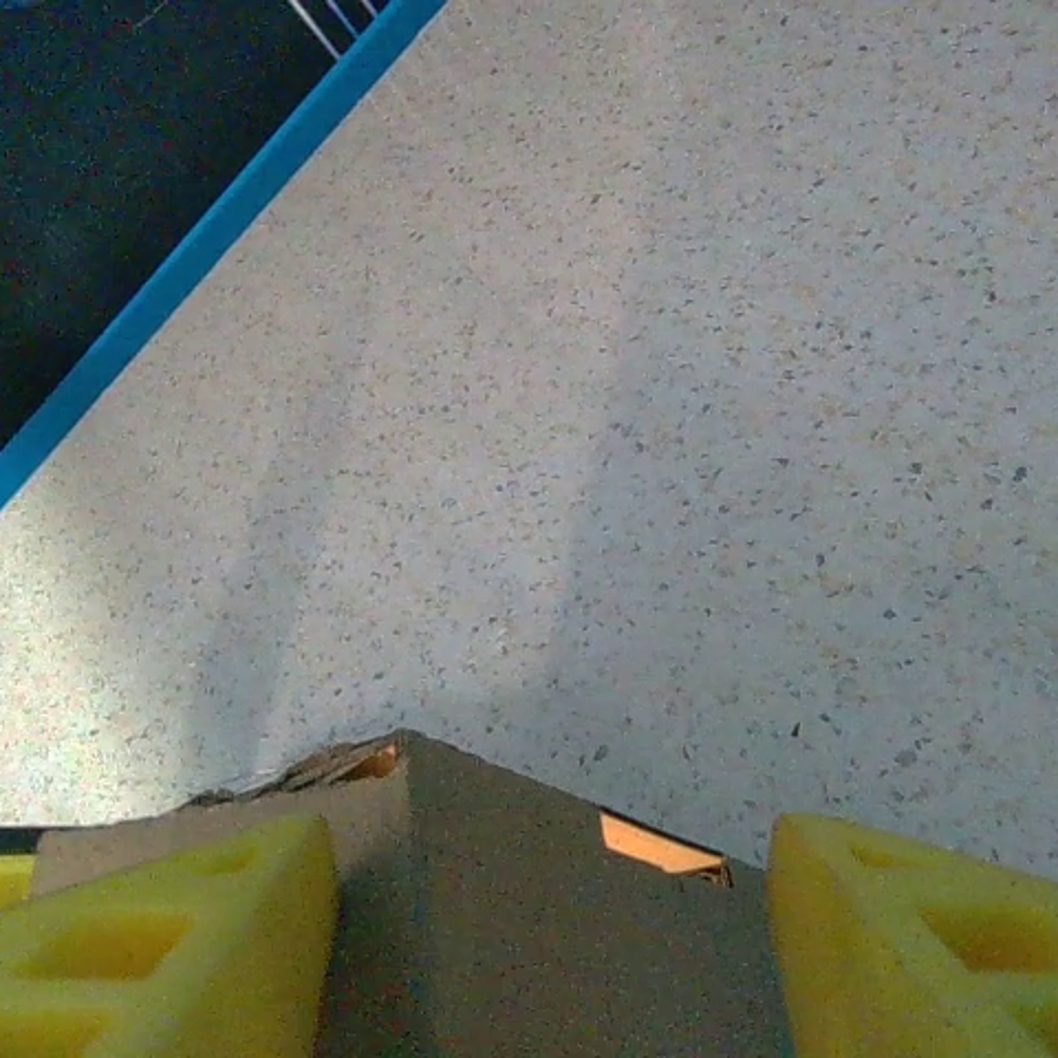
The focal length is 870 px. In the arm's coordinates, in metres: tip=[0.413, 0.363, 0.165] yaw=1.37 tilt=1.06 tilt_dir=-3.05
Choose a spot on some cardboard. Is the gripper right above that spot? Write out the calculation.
Cardboard: at (497, 935)
Where the gripper would land: (662, 897)
Offset right in the picture ≈ -0.008 m
Offset up in the picture ≈ -0.007 m
Picture right, in the arm's axes = (cos(yaw), sin(yaw)) = (cos(1.37), sin(1.37)) = (0.199, 0.980)
Picture up, in the arm's axes = (-sin(yaw), cos(yaw)) = (-0.980, 0.199)
Move = offset right · picture right + offset up · picture up = -0.008 · (0.199, 0.980) + (-0.007) · (-0.980, 0.199) = (0.005, -0.009) m
Goal = tip + move = (0.413, 0.363) + (0.005, -0.009) = (0.418, 0.354) m
Distance to move = √(0.005² + (-0.009)²) = 0.010 m
Lined up (within 0.02 m)? 0.010 < 0.02, so yes
